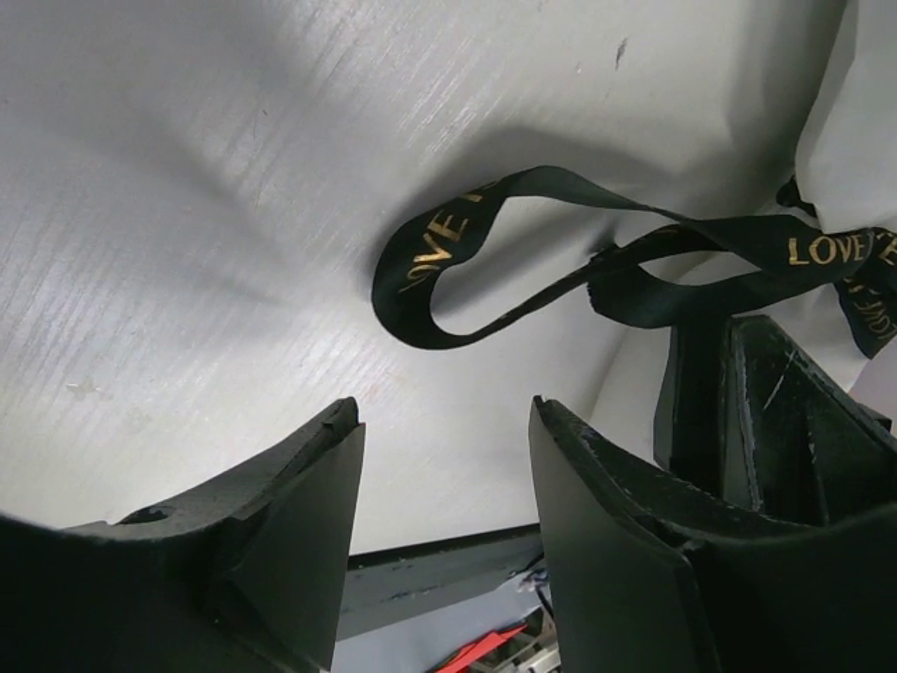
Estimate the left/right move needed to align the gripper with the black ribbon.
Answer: right 11.4 cm
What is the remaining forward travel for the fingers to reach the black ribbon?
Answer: 5.0 cm
